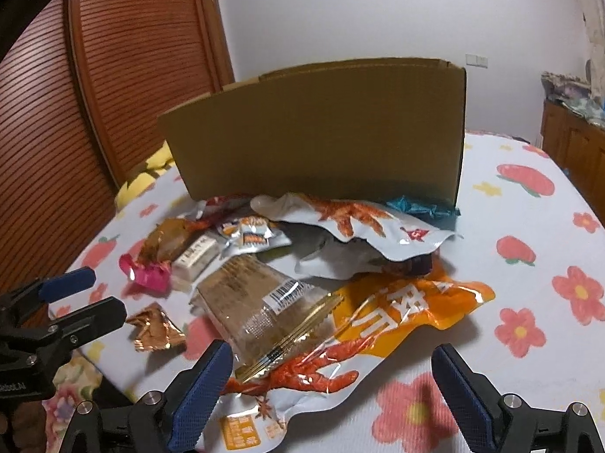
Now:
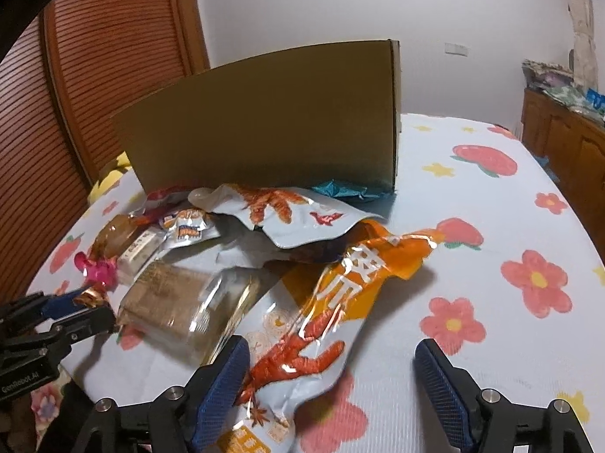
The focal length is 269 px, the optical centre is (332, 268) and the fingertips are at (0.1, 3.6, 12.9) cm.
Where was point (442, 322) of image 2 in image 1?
[511, 330]
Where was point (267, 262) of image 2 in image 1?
[356, 273]
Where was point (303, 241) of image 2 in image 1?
[406, 255]
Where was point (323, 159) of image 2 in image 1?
[384, 175]
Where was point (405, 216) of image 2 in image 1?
[468, 234]
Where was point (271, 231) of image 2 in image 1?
[374, 244]
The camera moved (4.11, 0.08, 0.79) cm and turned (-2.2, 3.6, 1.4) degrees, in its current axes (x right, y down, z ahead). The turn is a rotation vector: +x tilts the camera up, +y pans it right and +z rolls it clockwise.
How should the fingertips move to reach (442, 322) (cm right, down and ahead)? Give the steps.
Same point in image 1: (511, 330)
Lens distortion: too large to triangulate
Estimated depth ≈ 13.0 cm
Right of the camera ≈ 5.7 cm
Down from the camera ≈ 2.8 cm
From the fingertips = (right, down, depth) - fingertips = (5.7, 2.8, 13.0) - (0.1, 3.6, 12.9) = (5.6, -0.8, 0.1) cm
Would the fingertips close on that exact spot? no
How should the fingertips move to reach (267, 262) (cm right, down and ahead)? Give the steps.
Same point in image 1: (356, 273)
Lens distortion: small
Without the rotation = (356, 273) rotated by (2.2, -3.6, -1.4) degrees = (339, 262)
Parallax in x = 339 - 267 = 72 px
Pixels from centre = 339 - 332 = 7 px
Depth = (focal length · move right - pixels from centre · move ahead) / parallax = (269 · 4.11 - 7 · 0.79) / 72 = (1105.59 - 5.53) / 72 = 1100.06 / 72 = 15.3 cm
Right of the camera = (x - centre x) · depth / focal length = (267 - 332) · 15.3 / 269 = -3.7 cm
Down from the camera = (y - centre y) · depth / focal length = (262 - 268) · 15.3 / 269 = -0.3 cm
From the fingertips = (right, down, depth) - fingertips = (-3.7, -0.3, 15.3) - (0.1, 3.6, 12.9) = (-3.8, -3.9, 2.4) cm
Would the fingertips close on that exact spot? no
